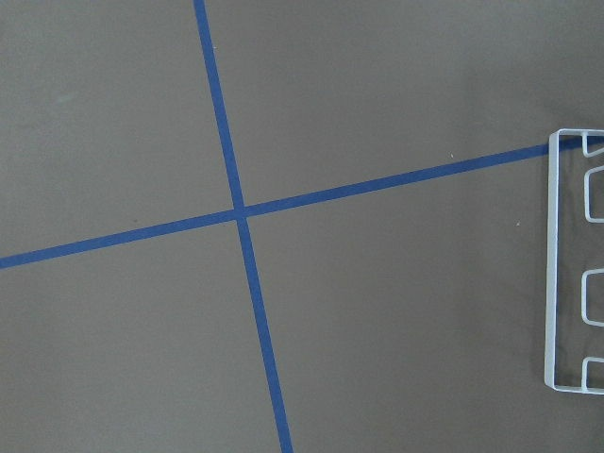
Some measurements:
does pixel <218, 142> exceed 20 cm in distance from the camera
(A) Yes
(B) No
(A)
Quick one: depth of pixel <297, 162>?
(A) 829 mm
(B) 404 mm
(B)
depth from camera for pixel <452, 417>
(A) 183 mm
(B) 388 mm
(B)
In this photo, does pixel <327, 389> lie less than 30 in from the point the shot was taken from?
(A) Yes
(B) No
(A)
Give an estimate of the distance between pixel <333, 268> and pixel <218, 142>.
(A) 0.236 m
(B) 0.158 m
(B)
